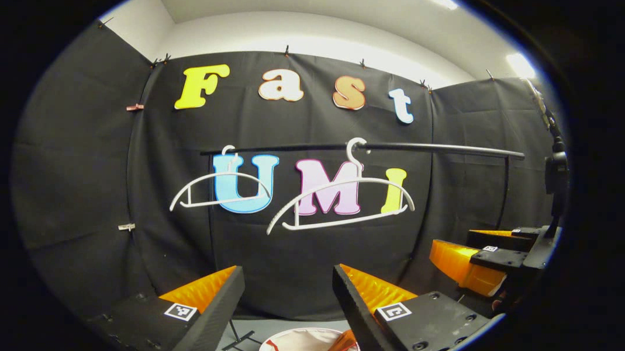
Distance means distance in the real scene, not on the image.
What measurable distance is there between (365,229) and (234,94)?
41.05 inches

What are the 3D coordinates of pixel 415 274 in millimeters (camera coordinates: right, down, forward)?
(746, 752, 971)

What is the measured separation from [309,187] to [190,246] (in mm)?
730

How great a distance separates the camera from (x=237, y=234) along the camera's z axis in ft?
2.58

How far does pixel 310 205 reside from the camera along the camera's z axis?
0.87 meters

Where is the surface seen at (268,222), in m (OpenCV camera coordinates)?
(-0.203, 0.246, 0.822)

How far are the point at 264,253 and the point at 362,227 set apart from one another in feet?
1.70

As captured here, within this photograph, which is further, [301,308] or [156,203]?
[301,308]

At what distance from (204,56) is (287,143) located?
0.83 meters

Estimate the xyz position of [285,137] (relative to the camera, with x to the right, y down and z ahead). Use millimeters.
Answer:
(-128, -212, 889)

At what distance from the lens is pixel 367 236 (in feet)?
3.04

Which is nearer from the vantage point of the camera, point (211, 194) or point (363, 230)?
point (211, 194)

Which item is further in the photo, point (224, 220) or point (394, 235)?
point (394, 235)

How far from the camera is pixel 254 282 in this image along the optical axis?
795 millimetres

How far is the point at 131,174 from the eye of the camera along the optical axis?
0.62 metres

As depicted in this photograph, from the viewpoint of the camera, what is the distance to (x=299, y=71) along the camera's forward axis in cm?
90.2

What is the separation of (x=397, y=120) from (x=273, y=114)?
2.390 ft

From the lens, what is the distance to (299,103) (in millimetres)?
902

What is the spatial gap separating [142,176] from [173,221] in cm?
32.6

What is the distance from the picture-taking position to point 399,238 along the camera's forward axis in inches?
39.12

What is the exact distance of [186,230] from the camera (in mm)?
757
